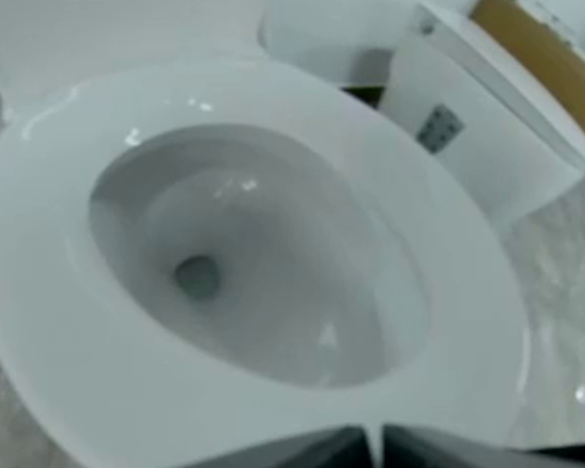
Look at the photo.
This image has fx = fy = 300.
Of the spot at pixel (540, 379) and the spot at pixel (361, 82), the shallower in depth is the spot at pixel (540, 379).
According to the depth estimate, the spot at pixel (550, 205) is 1224 millimetres from the camera.
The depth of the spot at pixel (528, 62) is 871 millimetres.
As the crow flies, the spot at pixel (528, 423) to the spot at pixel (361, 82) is 1297 millimetres.
